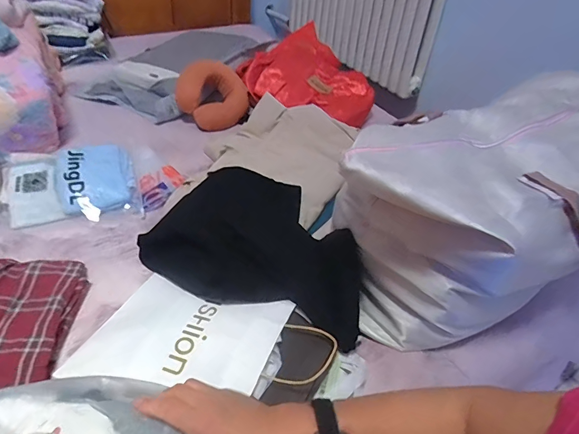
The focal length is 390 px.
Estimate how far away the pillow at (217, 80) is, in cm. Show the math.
Opposite edges: (175, 96), (249, 96)
True size ≈ 25.0 cm
Apparent size = 249 - 175 = 74 px
Depth = focal length × true size / apparent size = 390 × 25.0 / 74 = 131.8 cm
